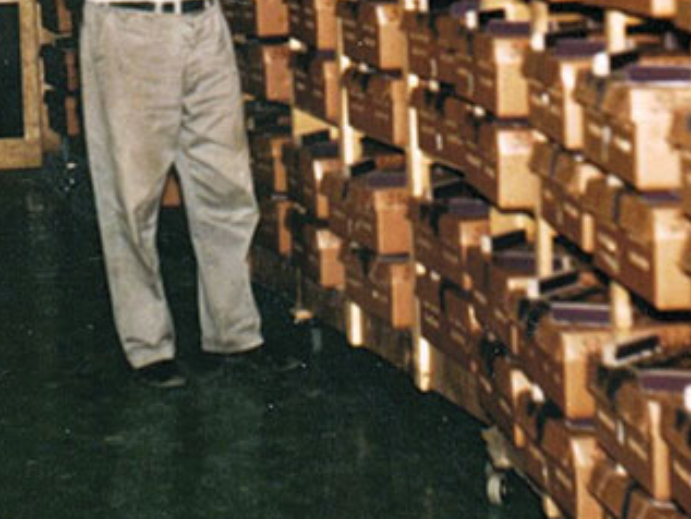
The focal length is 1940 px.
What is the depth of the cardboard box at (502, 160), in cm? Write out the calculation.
Opposite edges: (502, 121), (502, 210)
Real size ≈ 18.5 cm
Apparent size = 210 - 121 = 89 px
Depth = focal length * real size / apparent size = 1940 * 18.5 / 89 = 403.3 cm
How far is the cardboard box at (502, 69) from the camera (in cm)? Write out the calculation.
Opposite edges: (499, 20), (496, 117)
Real size ≈ 20.3 cm
Apparent size = sqrt((499 - 496)^2 + (117 - 20)^2) = 97 px
Depth = focal length * real size / apparent size = 1940 * 20.3 / 97 = 406.0 cm
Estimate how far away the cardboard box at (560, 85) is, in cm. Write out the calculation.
Opposite edges: (588, 34), (559, 146)
Real size ≈ 22.1 cm
Apparent size = sqrt((588 - 559)^2 + (146 - 34)^2) = 116 px
Depth = focal length * real size / apparent size = 1940 * 22.1 / 116 = 369.6 cm
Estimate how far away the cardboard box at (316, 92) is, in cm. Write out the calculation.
Opposite edges: (318, 51), (318, 119)
Real size ≈ 18.6 cm
Apparent size = 119 - 51 = 68 px
Depth = focal length * real size / apparent size = 1940 * 18.6 / 68 = 530.6 cm
